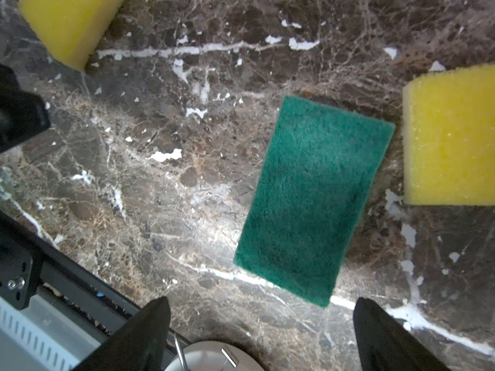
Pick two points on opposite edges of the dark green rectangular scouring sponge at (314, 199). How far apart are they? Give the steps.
Physical size ≈ 6.9 cm
Endpoints: (258, 178), (361, 217)
Size in pixels = √((361 − 258)² + (217 − 178)²) = 110 px
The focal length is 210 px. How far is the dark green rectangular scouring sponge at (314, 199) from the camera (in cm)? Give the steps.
Distance from the camera = focal length × physical size / size in pixels = 210 × 6.9 / 110 = 13.2 cm
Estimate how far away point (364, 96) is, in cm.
14.1
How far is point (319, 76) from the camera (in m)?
0.147
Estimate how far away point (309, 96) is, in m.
0.150
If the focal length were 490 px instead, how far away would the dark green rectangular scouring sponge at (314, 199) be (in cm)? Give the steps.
Distance from the camera = focal length × physical size / size in pixels = 490 × 6.9 / 110 = 30.7 cm
